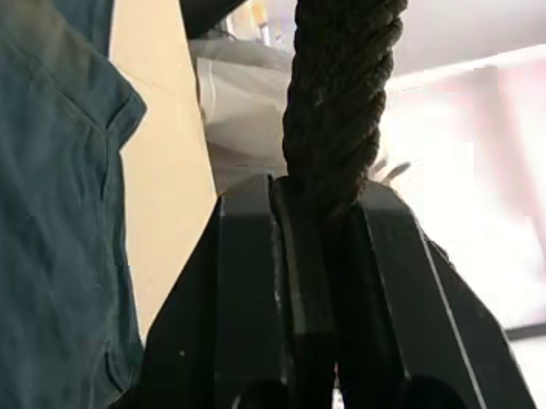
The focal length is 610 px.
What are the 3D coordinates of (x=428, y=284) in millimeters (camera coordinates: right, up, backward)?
(17, -9, -68)

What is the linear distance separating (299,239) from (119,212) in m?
0.328

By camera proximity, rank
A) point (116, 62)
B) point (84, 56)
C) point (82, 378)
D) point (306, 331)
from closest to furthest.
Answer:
point (306, 331) < point (82, 378) < point (84, 56) < point (116, 62)

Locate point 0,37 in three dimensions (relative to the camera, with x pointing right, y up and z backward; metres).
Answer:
(-0.121, 0.073, -0.263)

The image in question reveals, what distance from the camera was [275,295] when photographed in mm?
66

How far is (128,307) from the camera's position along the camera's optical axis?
1.218 ft

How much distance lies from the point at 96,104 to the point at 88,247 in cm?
9.5

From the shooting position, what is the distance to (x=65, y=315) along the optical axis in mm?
284

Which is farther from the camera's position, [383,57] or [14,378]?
[14,378]

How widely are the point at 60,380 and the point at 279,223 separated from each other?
0.219m

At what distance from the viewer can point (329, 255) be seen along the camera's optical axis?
0.255 feet

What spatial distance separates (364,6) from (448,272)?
0.112ft

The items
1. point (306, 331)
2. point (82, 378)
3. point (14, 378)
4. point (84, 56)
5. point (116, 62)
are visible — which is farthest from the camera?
point (116, 62)

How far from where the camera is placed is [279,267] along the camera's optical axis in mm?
71

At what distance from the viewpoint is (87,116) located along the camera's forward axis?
0.351 m

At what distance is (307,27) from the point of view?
0.083m

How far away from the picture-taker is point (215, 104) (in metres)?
0.822

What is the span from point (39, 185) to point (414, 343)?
254 millimetres

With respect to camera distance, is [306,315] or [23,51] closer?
[306,315]

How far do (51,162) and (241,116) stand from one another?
550 millimetres

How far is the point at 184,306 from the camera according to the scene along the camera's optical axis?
69mm

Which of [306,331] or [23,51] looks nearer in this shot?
[306,331]

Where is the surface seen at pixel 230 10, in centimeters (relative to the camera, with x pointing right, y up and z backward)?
(-7.4, 33.2, -102.2)
